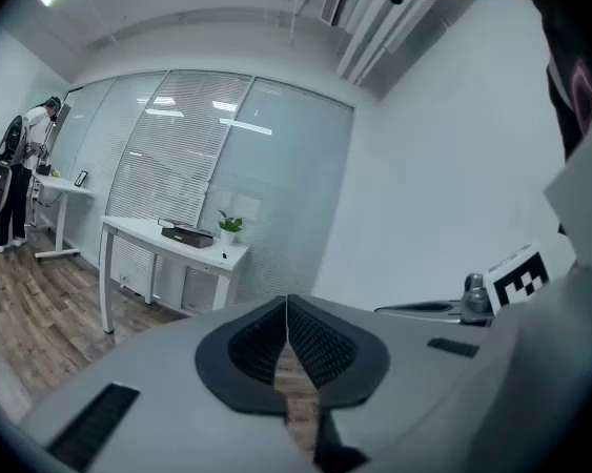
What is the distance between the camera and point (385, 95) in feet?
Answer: 4.3 feet
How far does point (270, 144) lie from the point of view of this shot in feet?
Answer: 4.0 feet
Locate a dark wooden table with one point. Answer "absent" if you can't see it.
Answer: absent
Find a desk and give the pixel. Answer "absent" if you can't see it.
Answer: (157, 233)
